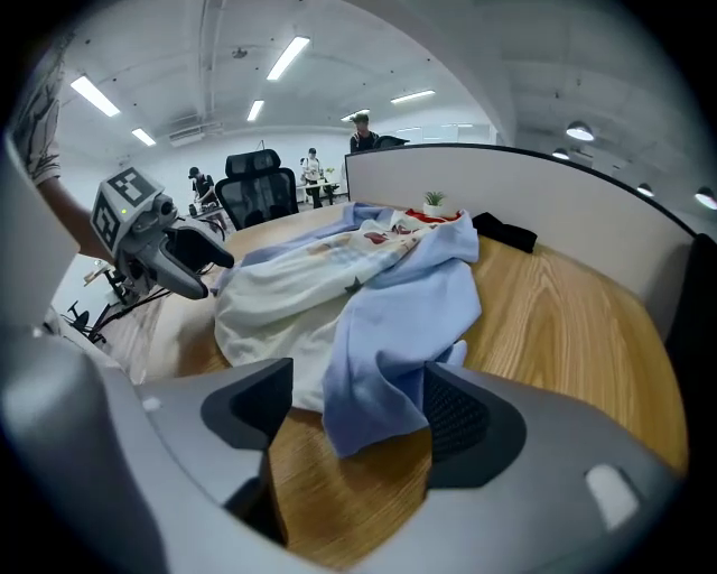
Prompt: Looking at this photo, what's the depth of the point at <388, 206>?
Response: 0.699 meters.

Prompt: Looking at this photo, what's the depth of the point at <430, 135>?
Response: 3.590 meters.

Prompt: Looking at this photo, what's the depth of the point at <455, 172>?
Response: 0.453 meters.

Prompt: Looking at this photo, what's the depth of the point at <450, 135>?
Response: 3.267 meters.

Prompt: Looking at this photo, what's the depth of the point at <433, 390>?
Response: 0.070 meters.

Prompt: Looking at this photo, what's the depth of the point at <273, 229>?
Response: 0.504 meters.

